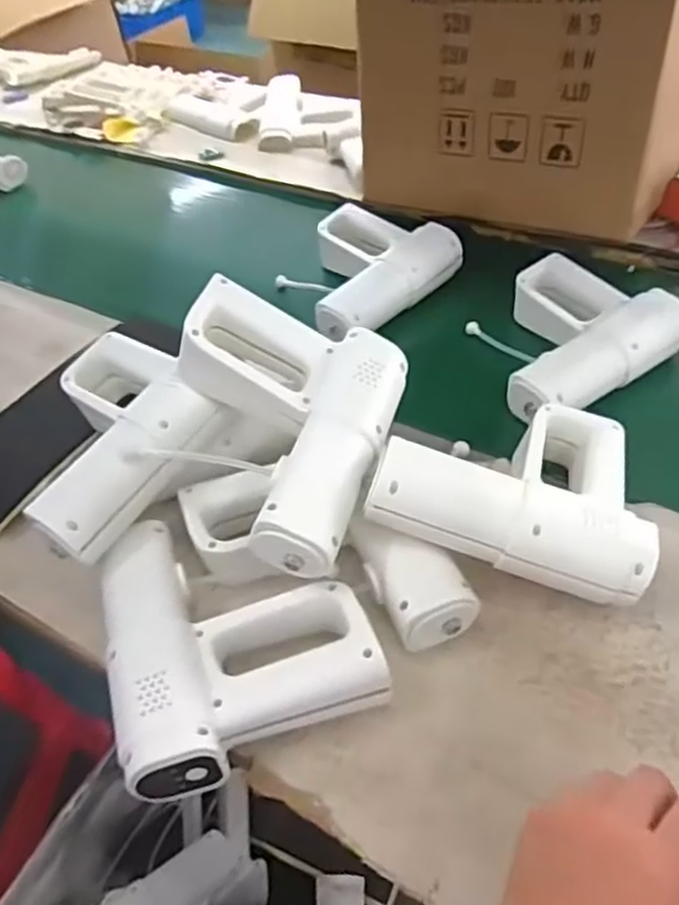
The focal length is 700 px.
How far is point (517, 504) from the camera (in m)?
0.523
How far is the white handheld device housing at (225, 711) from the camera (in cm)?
52.7
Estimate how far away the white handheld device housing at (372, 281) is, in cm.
87.9
